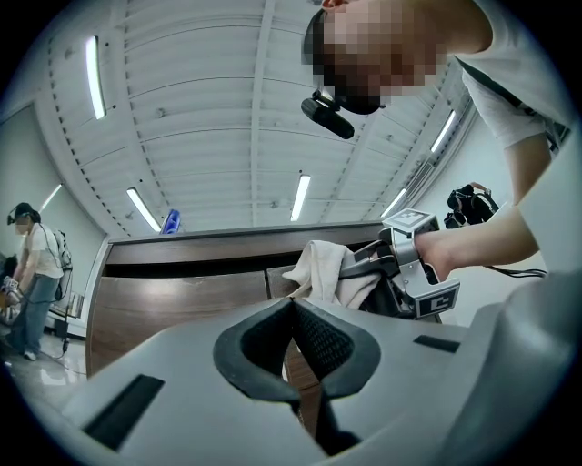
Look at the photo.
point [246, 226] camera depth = 3.582 meters
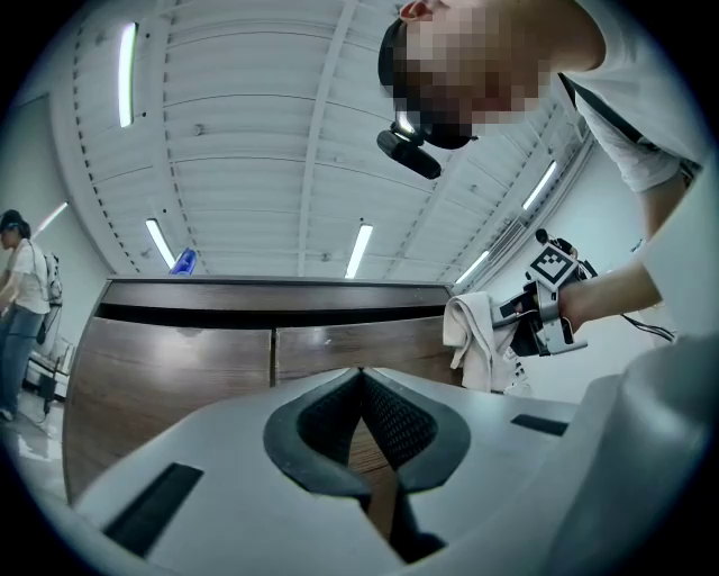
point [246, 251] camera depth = 2.625 meters
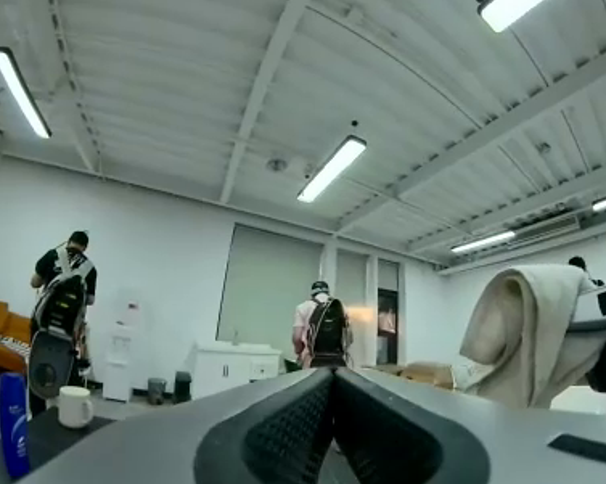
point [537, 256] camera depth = 3.377 meters
